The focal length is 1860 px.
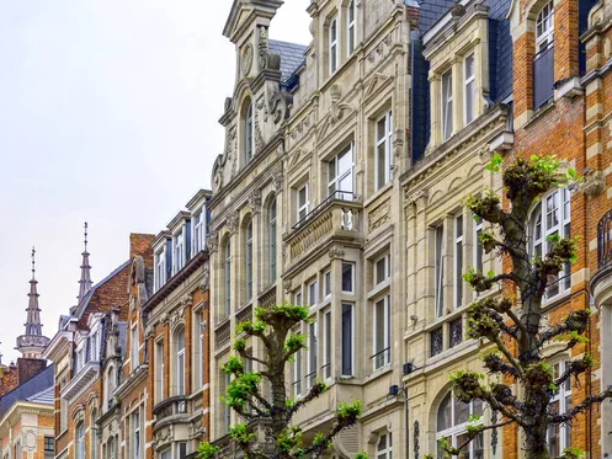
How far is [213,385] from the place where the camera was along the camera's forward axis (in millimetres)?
50016

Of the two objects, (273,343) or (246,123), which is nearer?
(273,343)

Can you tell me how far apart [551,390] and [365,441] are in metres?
15.3

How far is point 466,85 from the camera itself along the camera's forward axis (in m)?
37.0

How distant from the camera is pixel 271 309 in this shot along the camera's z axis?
3446 centimetres

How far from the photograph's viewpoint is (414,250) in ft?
125

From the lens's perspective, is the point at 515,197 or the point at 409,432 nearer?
the point at 515,197

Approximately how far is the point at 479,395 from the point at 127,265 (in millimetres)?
50778

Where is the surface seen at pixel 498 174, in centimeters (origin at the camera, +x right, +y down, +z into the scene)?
(358, -103, 3458)

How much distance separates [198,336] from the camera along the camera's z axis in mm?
53140

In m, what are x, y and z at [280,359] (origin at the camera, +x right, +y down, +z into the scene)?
(-0.48, 2.40, 34.18)

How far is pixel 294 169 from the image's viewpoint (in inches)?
1772

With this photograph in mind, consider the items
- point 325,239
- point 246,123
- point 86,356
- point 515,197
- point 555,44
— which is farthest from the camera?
point 86,356

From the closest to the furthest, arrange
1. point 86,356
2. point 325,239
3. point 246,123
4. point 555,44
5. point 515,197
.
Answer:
1. point 515,197
2. point 555,44
3. point 325,239
4. point 246,123
5. point 86,356

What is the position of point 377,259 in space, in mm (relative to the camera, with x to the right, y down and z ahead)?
(1551, 642, 40317)

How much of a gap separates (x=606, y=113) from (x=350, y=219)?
11.0 m

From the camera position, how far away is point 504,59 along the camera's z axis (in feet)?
117

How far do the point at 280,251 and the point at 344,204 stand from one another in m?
5.17

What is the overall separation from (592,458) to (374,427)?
968cm

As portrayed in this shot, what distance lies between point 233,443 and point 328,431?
584 cm

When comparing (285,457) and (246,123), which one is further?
(246,123)

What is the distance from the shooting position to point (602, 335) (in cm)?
2945

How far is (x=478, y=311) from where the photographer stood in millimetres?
25773
